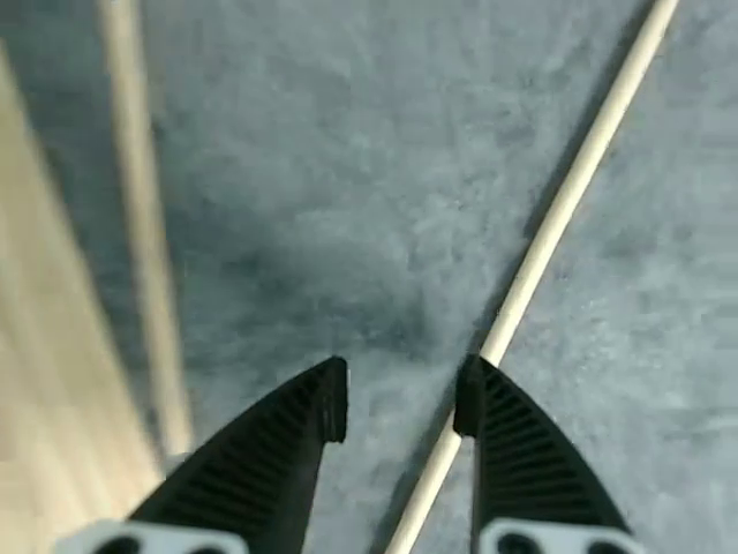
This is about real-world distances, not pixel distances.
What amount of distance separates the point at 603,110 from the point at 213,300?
112mm

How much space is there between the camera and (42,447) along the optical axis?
13.3 centimetres

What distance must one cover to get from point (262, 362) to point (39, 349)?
0.06 metres

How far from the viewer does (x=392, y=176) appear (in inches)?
5.28

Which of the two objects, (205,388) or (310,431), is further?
(205,388)

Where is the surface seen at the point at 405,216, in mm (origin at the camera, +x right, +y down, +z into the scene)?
(6, -16, 135)

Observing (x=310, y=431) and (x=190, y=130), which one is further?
(x=190, y=130)

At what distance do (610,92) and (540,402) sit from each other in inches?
3.29

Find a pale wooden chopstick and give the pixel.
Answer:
[577, 173]

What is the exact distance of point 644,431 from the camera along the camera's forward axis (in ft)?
0.47

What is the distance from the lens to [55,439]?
0.436 ft

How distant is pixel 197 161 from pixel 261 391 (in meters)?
0.06

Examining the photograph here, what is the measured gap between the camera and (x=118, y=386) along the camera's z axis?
134 millimetres

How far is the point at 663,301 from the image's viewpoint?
14.1 centimetres

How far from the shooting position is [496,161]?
13.5cm

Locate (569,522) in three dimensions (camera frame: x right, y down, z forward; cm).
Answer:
(2.8, 3.7, 7.8)

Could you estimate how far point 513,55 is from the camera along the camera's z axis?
13.4cm
